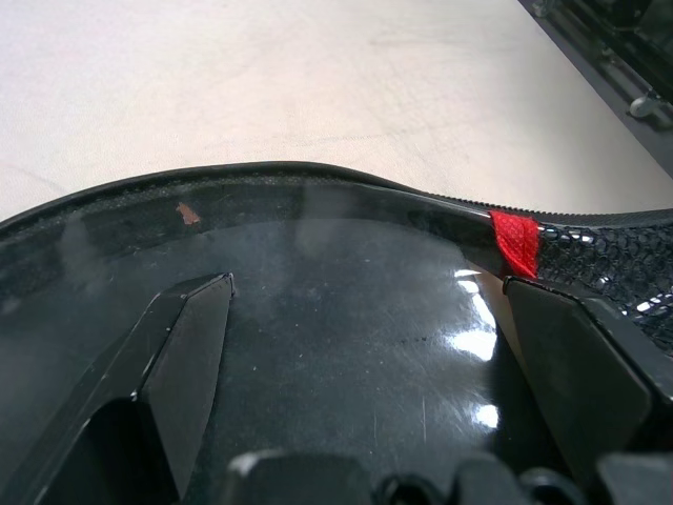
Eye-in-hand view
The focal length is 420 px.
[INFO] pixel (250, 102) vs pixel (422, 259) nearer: pixel (422, 259)
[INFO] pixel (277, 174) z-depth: 12.0 cm
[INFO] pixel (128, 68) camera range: 18.1 cm
